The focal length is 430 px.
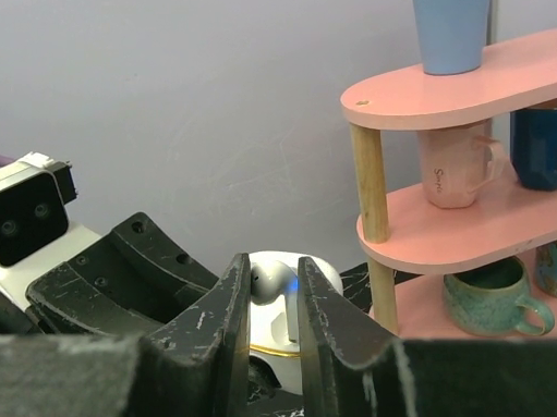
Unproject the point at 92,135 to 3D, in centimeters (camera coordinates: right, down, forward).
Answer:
(-25.7, -10.1, 58.7)

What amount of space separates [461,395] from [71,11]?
623mm

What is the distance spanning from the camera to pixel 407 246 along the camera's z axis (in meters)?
0.484

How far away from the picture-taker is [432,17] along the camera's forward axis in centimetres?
43.4

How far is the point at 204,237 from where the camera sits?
0.699 meters

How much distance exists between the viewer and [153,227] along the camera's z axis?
9.39 inches

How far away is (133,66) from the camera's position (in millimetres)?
573

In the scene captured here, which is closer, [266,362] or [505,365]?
[505,365]

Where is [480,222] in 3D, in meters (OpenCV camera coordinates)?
(0.236, 0.017, 0.496)

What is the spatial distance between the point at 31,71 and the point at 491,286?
0.646m

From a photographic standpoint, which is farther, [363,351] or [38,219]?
[38,219]

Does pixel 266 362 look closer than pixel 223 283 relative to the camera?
No

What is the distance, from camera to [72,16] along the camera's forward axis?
53.1 cm

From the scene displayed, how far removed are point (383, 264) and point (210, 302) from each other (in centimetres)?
43.9

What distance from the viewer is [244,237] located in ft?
2.378

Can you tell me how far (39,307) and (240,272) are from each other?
0.122m

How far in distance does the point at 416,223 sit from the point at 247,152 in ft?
0.936

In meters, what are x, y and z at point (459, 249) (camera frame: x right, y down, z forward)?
(0.196, 0.045, 0.460)

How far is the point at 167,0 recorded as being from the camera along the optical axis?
0.557 m

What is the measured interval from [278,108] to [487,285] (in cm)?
38.8

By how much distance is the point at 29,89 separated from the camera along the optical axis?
1.786 feet

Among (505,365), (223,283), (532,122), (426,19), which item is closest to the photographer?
(505,365)

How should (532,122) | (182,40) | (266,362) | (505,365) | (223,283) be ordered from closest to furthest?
(505,365) < (223,283) < (266,362) < (532,122) < (182,40)
